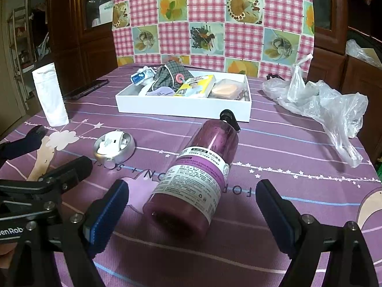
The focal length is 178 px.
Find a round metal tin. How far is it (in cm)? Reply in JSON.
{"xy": [113, 145], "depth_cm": 23.2}
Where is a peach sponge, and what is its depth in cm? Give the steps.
Location: (224, 89)
Endpoints: (213, 87), (244, 91)
Size in the image = √((244 − 213)² + (91 − 87)²) = 31 px
Actual size ≈ 6.3 cm
Depth = focal length × actual size / size in the image = 178 × 6.3 / 31 = 36.2 cm
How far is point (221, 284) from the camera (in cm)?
10.6
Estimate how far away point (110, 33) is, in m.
0.650
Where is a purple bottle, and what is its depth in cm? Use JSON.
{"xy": [199, 172], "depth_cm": 14.4}
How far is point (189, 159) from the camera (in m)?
0.156
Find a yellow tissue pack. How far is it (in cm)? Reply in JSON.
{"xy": [198, 84], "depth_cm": 34.6}
